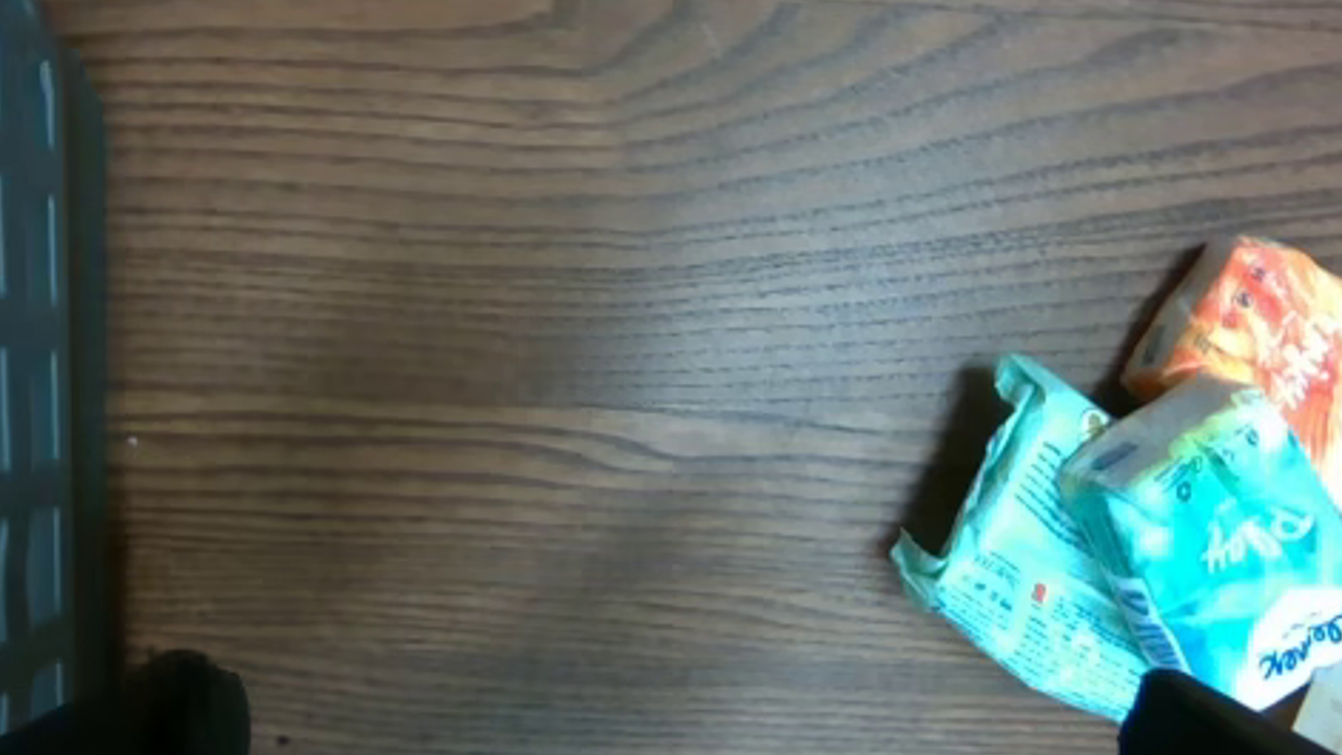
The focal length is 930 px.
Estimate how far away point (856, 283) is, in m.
0.27
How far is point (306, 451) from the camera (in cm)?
26.4
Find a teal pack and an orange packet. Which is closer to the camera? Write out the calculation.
Teal pack: pixel (1195, 491), depth ≈ 21.9 cm
Orange packet: pixel (1263, 323), depth ≈ 25.1 cm
Compare the depths: 21.9 < 25.1
Closer: teal pack
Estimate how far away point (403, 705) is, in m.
0.27
